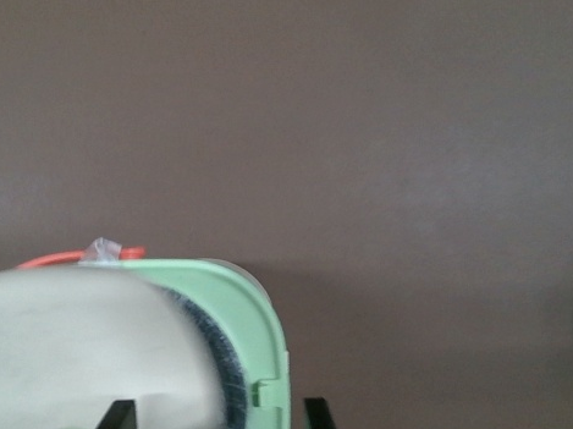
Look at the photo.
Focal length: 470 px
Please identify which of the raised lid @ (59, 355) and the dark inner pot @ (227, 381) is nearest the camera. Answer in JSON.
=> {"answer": "raised lid"}
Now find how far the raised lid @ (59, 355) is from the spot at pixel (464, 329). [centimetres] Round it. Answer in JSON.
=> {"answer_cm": 36}
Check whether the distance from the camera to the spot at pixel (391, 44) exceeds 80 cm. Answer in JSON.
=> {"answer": false}
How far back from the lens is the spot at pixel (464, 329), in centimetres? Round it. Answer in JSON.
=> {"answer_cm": 43}
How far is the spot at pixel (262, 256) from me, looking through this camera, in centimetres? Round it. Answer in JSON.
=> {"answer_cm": 43}
